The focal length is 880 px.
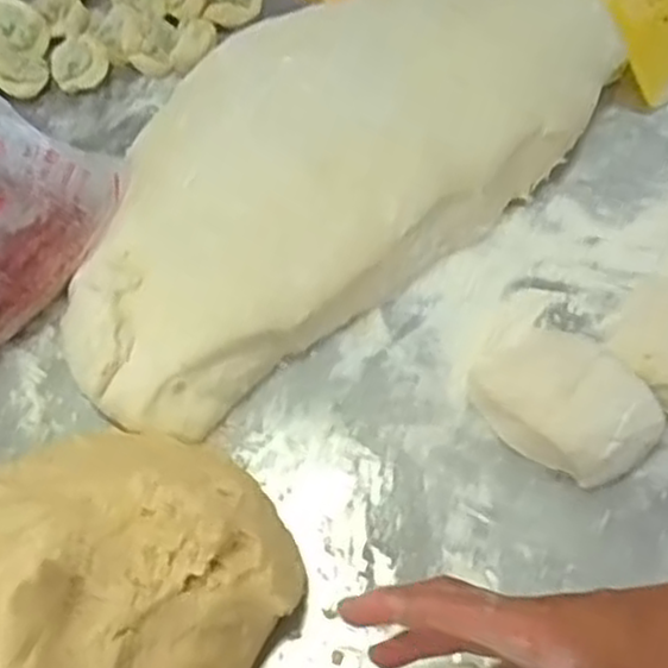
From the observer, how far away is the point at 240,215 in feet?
2.180

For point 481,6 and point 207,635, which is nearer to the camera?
point 207,635

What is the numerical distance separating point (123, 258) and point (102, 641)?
0.297m

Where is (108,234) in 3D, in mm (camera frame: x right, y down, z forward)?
(-174, -76, 685)

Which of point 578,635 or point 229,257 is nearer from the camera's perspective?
point 578,635

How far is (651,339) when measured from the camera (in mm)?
621

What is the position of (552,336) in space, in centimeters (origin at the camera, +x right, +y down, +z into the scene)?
(15.9, 0.3, 64.4)

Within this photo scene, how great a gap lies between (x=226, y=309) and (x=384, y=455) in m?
0.156

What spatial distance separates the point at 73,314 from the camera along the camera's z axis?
26.23 inches

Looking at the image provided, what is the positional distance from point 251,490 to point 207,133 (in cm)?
30.0

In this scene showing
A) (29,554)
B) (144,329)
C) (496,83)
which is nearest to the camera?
(29,554)

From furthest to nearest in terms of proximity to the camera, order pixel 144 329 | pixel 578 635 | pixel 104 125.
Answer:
pixel 104 125 → pixel 144 329 → pixel 578 635

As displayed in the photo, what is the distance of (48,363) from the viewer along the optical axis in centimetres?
67.9

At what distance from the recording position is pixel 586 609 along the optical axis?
0.385 meters

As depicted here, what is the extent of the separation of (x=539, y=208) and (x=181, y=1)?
0.388m

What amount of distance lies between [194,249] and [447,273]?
0.194 metres

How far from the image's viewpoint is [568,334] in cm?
64.8

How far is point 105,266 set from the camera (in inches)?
26.55

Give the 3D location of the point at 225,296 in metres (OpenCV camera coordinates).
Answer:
(-0.079, -0.027, 0.646)

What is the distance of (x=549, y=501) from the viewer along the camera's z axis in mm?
610

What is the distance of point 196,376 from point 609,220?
357 mm

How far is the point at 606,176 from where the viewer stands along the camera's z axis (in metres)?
0.745
